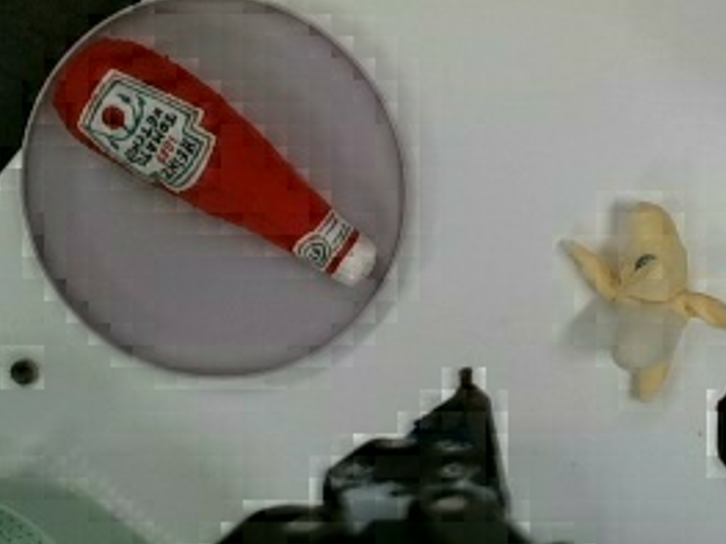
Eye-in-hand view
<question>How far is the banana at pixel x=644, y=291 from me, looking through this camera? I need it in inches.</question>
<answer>21 in</answer>
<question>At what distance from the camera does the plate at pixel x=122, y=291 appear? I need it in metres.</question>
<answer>0.56 m</answer>
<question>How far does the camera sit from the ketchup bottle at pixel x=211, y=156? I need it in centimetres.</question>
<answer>50 cm</answer>
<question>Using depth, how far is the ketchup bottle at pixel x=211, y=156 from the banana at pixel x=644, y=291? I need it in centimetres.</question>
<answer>28 cm</answer>
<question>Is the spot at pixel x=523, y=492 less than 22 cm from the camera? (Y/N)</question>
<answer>N</answer>
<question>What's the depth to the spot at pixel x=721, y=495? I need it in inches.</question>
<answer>21 in</answer>
